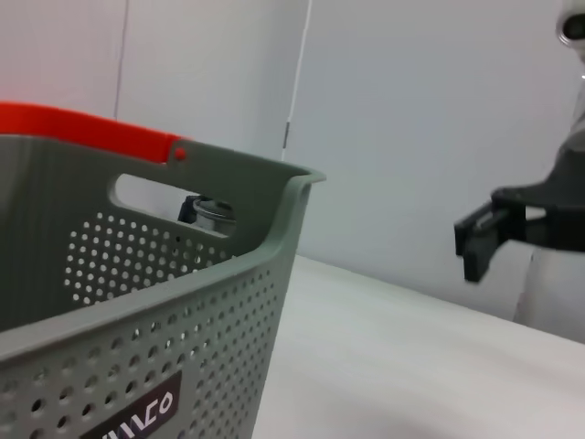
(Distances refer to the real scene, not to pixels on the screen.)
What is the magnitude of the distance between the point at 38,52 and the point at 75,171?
0.322ft

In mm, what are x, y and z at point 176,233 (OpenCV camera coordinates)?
(-82, 8, 413)

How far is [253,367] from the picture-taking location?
318 mm

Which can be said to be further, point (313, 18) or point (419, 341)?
point (313, 18)

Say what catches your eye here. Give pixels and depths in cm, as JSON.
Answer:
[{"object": "bin wall", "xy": [182, 365], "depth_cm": 23.1}]

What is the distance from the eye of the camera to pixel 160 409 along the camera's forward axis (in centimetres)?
22.3

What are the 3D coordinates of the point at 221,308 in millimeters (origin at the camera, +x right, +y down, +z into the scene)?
(-30, 39, 253)

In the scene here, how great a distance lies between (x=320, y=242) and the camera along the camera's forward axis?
35.45 inches

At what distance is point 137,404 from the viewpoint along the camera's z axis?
0.208 m

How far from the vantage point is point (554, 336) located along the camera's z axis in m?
0.756

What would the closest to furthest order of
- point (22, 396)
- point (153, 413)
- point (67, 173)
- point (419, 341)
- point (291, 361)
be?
point (22, 396)
point (153, 413)
point (67, 173)
point (291, 361)
point (419, 341)

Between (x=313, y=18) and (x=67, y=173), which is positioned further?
(x=313, y=18)

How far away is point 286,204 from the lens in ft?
0.946

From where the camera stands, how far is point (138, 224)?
0.426 meters

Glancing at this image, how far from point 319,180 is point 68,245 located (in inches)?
9.09

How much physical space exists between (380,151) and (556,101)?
24.5 centimetres

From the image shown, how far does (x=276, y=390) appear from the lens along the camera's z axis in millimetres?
456

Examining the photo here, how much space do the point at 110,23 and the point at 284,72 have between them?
15.27 inches
